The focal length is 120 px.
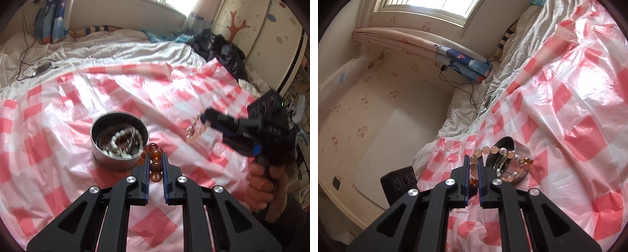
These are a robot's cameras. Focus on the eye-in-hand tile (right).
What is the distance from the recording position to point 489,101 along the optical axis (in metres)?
0.663

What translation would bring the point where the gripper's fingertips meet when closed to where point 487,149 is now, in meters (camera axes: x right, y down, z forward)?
(0.015, -0.014, 0.009)

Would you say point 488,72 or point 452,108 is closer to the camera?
point 488,72

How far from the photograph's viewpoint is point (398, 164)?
2.441ft

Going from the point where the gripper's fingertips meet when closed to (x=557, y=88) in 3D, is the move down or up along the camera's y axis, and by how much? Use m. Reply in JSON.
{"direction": "up", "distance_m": 0.125}

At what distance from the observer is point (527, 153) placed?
21.5 centimetres

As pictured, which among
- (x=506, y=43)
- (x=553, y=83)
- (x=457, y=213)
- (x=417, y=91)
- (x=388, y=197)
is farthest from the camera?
(x=417, y=91)

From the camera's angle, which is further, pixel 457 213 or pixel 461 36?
pixel 461 36

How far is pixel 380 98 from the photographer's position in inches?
35.44

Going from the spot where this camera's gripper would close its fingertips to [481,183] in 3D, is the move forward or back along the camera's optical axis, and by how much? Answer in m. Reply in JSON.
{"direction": "back", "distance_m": 0.046}

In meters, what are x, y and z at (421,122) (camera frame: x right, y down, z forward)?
(-0.475, -0.068, 1.011)

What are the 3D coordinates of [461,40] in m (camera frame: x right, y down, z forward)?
(-0.100, -0.775, 0.818)

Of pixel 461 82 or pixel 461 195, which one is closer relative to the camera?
pixel 461 195

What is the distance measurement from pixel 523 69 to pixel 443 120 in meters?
0.916

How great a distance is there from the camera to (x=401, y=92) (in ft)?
3.470

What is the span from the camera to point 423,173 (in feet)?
1.672

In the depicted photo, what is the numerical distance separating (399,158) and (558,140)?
957mm

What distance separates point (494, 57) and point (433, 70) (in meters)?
0.697

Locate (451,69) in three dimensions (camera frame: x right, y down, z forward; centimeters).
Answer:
(-21.6, -59.1, 104.9)

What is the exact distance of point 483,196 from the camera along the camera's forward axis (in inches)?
2.77

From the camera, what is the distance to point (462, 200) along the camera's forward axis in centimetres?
6.6

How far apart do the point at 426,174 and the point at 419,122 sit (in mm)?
630

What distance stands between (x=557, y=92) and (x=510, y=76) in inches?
15.09

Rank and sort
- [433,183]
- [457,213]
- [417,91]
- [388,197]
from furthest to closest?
[417,91] → [433,183] → [457,213] → [388,197]

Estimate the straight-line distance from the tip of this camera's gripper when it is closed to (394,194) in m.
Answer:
0.137

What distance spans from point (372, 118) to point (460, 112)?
0.822 m

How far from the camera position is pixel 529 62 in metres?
0.309
